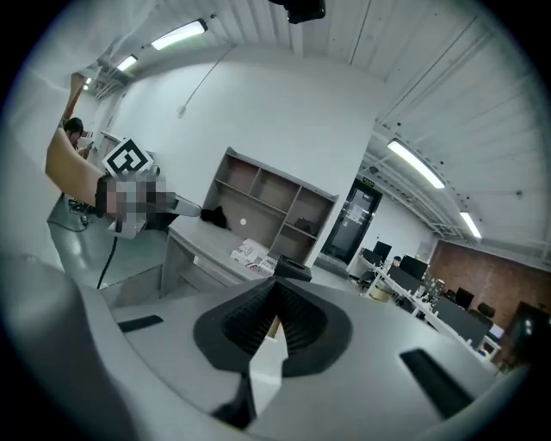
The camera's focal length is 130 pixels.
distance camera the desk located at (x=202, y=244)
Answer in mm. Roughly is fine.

Approximately 649 mm.

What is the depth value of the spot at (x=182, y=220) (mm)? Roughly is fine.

It's about 763 mm away.

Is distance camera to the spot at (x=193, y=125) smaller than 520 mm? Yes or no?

No.

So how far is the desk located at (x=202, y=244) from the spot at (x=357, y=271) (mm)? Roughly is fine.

Just about 4256 mm.

